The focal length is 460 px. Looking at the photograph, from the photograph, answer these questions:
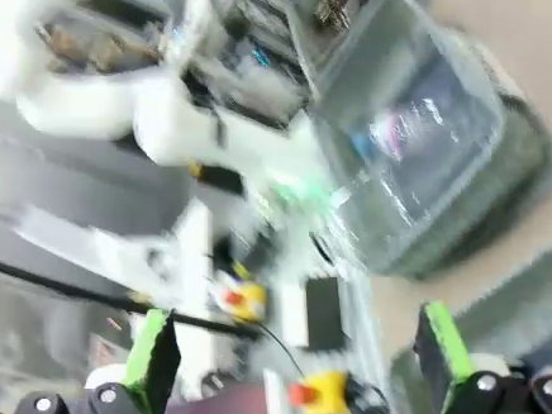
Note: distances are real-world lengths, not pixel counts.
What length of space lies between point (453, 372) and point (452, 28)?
0.564m

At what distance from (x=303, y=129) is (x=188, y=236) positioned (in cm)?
46.3

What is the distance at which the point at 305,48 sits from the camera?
79.9cm

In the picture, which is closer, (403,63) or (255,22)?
(403,63)

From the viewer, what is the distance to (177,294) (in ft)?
4.104

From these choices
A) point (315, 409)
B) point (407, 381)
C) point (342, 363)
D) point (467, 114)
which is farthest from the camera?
point (342, 363)

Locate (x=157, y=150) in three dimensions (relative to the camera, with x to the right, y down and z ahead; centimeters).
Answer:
(-23.9, -11.3, 89.3)

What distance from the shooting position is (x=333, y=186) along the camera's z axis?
0.539 metres

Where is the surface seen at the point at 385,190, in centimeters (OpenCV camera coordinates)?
(14.1, -2.1, 57.7)

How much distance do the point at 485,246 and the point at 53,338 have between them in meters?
3.005

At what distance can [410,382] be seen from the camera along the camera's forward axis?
0.393 meters

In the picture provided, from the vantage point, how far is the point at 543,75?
415 millimetres

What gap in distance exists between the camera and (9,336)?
2600 millimetres

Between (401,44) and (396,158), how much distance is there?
16.0 centimetres

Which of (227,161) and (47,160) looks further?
(47,160)

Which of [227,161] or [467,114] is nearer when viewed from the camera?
[467,114]

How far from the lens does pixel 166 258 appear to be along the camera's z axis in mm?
1287

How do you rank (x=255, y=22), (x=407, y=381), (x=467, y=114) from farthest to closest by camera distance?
(x=255, y=22) → (x=467, y=114) → (x=407, y=381)

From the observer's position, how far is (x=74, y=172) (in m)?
3.407

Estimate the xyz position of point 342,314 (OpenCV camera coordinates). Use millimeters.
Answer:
(118, 194, 798)

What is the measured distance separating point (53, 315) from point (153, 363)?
123.85 inches

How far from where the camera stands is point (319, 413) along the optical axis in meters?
0.693

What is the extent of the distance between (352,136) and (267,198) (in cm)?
42.3
